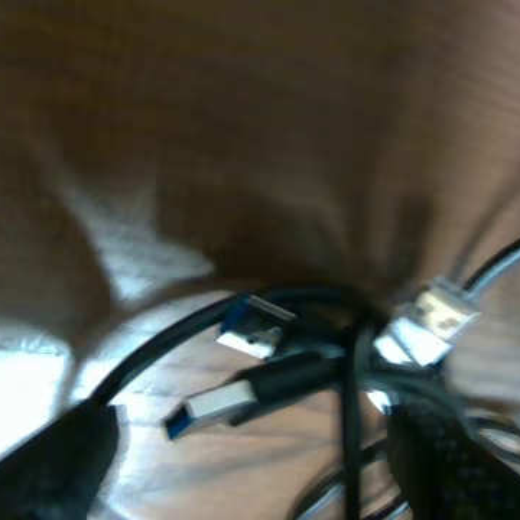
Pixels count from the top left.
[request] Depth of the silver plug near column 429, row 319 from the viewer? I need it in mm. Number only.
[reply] 106
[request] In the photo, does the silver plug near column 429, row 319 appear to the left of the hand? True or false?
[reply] false
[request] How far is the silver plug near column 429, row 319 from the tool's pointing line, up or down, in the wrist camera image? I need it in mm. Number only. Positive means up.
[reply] +13
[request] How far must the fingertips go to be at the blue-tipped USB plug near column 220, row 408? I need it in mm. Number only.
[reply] 7
